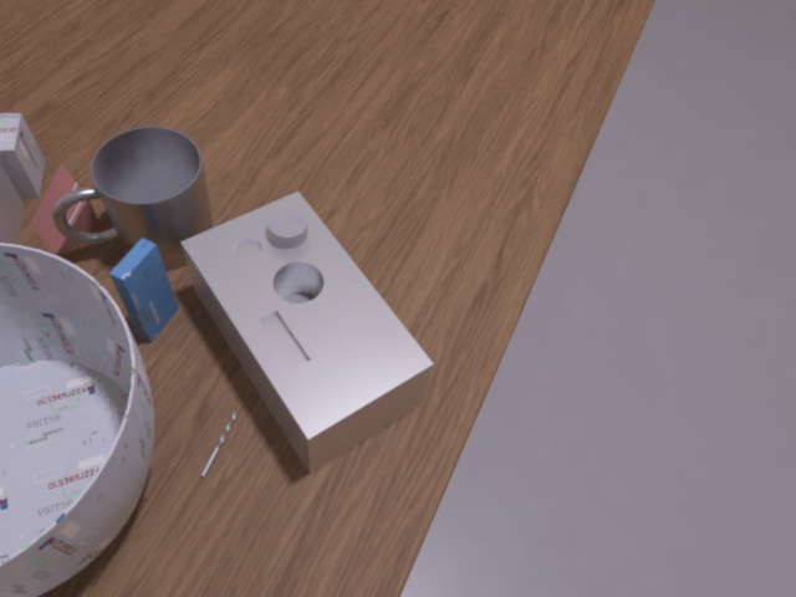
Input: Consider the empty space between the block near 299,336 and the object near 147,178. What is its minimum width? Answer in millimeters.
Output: 25
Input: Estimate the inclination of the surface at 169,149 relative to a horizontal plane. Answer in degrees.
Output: 89
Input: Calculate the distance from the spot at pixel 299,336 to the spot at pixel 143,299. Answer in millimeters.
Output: 125
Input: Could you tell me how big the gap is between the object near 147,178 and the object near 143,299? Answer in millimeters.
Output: 31
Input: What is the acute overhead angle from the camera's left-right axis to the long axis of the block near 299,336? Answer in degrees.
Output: 55
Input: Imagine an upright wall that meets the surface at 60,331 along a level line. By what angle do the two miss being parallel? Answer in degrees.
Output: 14
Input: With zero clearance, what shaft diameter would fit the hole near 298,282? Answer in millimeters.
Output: 38
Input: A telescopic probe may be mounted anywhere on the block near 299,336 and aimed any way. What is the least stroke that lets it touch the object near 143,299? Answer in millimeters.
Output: 19
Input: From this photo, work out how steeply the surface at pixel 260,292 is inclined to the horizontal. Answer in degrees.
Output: 0
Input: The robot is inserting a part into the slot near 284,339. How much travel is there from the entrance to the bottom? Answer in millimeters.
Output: 6
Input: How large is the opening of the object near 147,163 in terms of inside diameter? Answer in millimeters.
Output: 80
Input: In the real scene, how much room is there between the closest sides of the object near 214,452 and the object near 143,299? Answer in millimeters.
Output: 95
